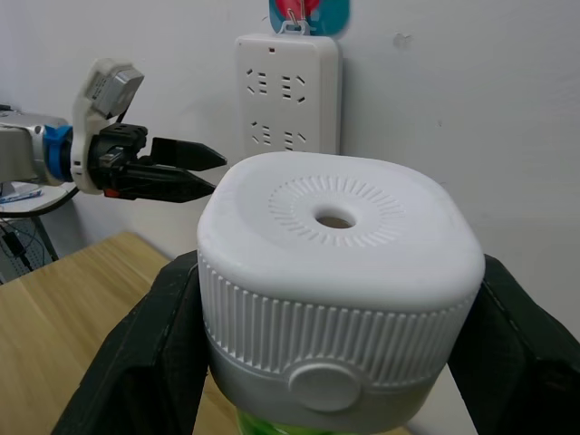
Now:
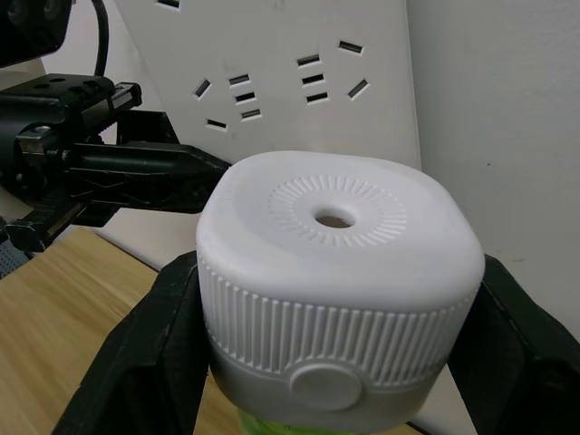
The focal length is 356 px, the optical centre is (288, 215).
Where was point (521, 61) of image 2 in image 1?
[426, 136]
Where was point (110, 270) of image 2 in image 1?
[147, 264]
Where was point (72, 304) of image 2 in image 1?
[114, 286]
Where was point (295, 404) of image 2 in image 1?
on the gripper
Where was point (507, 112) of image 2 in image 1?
[421, 163]
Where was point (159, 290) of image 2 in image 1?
on the gripper
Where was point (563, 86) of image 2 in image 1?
[447, 152]
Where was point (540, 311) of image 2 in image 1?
on the gripper
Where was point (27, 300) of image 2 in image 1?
[78, 278]
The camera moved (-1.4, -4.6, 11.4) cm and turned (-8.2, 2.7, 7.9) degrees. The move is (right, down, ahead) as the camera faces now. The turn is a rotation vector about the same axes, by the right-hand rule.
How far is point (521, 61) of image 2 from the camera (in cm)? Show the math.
In image 1: (426, 136)
Lens distortion: small
Without the rotation = (426, 136) rotated by (8.2, -2.7, -7.9) degrees = (397, 64)
Parallax in x = 397 − 521 = -124 px
Pixels from centre = 397 − 288 = 109 px
Depth = (focal length × move right − pixels from centre × move ahead) ÷ parallax = (356 × (-1.4) − 109 × 11.4) ÷ (-124) = (-498.4 − 1242.6) ÷ (-124) = -1741 ÷ (-124) = 14.0 cm
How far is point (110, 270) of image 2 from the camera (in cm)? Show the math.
In image 1: (147, 264)
Lens distortion: small
Without the rotation = (147, 264) rotated by (8.2, -2.7, -7.9) degrees = (134, 233)
Parallax in y = 233 − 270 = -37 px
Pixels from centre = 233 − 215 = 18 px
Depth = (focal length × move down − pixels from centre × move ahead) ÷ parallax = (356 × (-4.6) − 18 × 11.4) ÷ (-37) = (-1637.6 − 205.2) ÷ (-37) = -1842.8 ÷ (-37) = 49.8 cm
